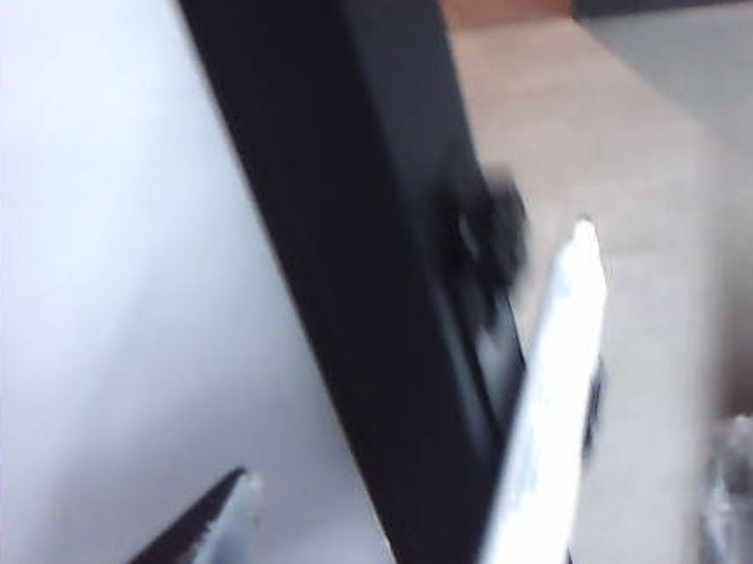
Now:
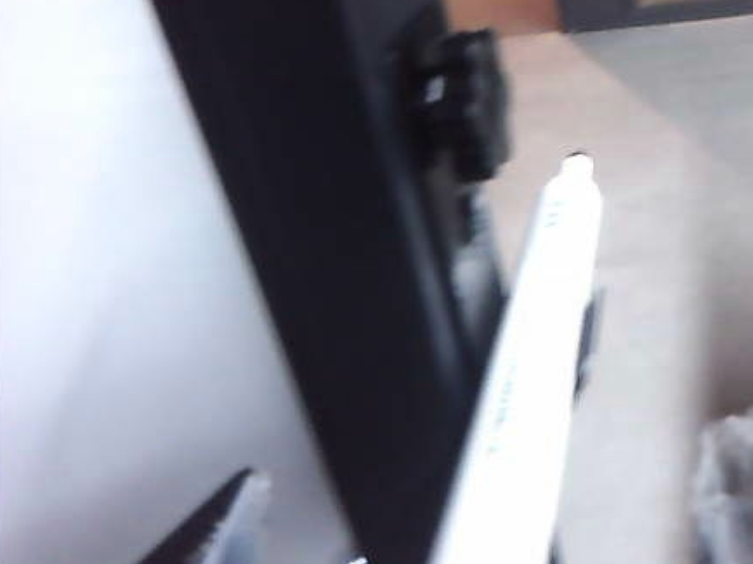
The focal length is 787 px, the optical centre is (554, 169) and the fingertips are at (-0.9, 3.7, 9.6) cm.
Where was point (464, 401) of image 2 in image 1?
[489, 467]
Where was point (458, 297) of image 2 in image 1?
[484, 375]
